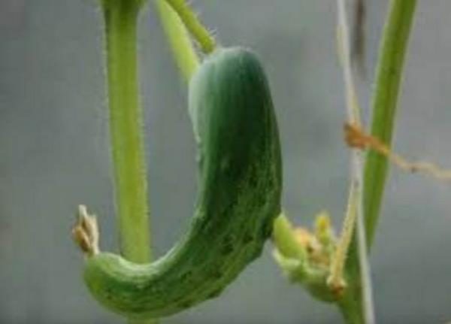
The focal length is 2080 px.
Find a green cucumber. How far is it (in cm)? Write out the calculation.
Position in the image: (217, 203)
Opposite edges: (154, 316), (262, 68)
Size in the image = √((262 − 154)² + (316 − 68)²) = 270 px
True size ≈ 9.3 cm
Depth = focal length × true size ÷ size in the image = 2080 × 9.3 ÷ 270 = 71.6 cm
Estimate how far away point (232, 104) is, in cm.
69.4
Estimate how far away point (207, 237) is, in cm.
71.9
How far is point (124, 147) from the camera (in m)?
0.796
